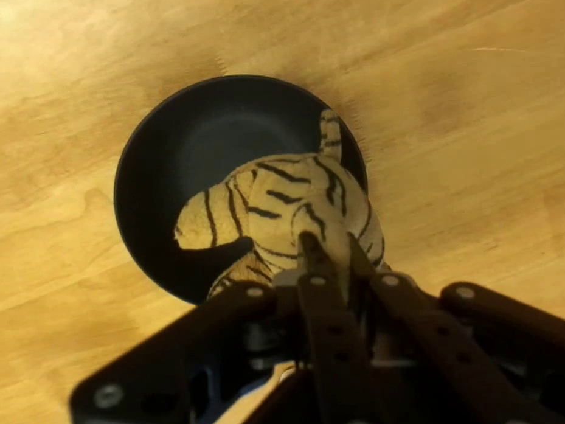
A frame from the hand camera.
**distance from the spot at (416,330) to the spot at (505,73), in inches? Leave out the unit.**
12.5

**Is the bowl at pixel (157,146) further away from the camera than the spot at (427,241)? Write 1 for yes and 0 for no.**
0

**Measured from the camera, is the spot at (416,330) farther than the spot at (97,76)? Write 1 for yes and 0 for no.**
0

